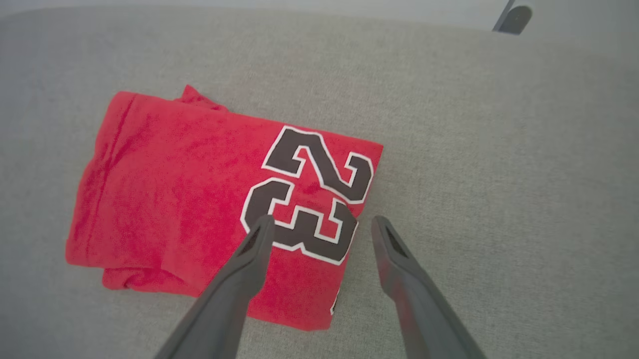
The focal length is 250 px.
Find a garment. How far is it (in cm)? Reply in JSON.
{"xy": [198, 167], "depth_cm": 18.6}
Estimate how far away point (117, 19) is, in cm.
34.9
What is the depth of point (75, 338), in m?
0.20
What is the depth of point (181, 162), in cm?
18.9
